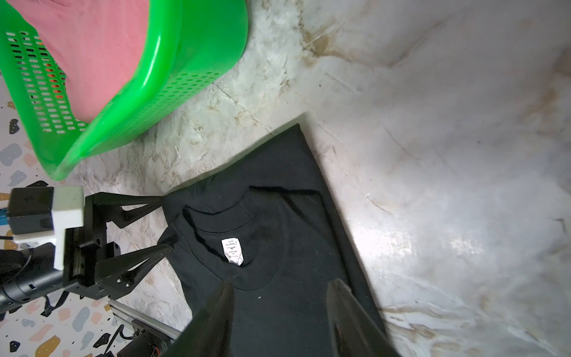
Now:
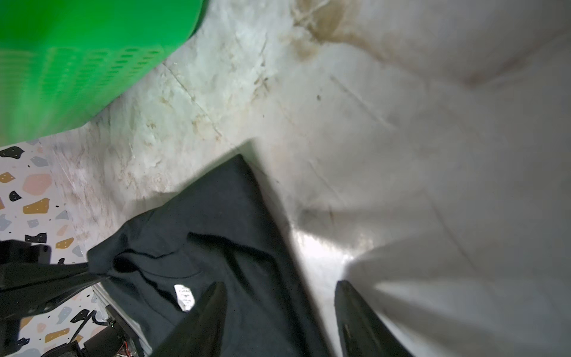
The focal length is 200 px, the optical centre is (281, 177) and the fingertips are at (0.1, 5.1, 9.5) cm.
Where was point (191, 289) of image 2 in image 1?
[240, 238]
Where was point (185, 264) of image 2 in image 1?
[240, 215]
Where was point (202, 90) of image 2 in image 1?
[243, 95]
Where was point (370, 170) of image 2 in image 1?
[352, 118]
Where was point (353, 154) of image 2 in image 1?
[342, 112]
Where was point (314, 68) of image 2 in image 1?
[316, 70]
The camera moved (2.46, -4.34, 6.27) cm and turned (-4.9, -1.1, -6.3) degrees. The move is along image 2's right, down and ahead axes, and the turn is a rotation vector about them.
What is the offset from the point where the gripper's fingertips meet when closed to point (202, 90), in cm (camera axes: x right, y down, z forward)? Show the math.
Match in image 1: (243, 95)
Lens distortion: small
Corrected for the turn = (243, 95) rotated by (4.9, 1.1, 6.3) degrees = (256, 71)
Parallax in x = 256 - 202 = 54 px
Pixels from centre = 256 - 281 = -25 px
Depth = (focal length · move right - pixels from centre · move ahead) / parallax = (200 · 2.46 - (-25) · 6.27) / 54 = (492 - (-156.75)) / 54 = 648.75 / 54 = 12.0 cm
Right of the camera ≈ -4.7 cm
Down from the camera ≈ -4.8 cm
From the fingertips = (right, down, depth) - fingertips = (-4.7, -4.8, 12.0) - (0.1, 5.1, 9.5) = (-4.8, -9.9, 2.5) cm
Would the fingertips close on that exact spot? no
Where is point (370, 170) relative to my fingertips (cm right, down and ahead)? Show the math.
Match in image 1: (352, 118)
Lens distortion: small, but non-square pixels can throw off triangulation
Depth ≈ 7.8 cm
Right of the camera = (x - centre x) · depth / focal length = (370 - 281) · 7.8 / 200 = 3.5 cm
Down from the camera = (y - centre y) · depth / focal length = (170 - 177) · 7.8 / 200 = -0.3 cm
From the fingertips = (right, down, depth) - fingertips = (3.5, -0.3, 7.8) - (0.1, 5.1, 9.5) = (3.4, -5.4, -1.7) cm
Would the fingertips close on that exact spot? no
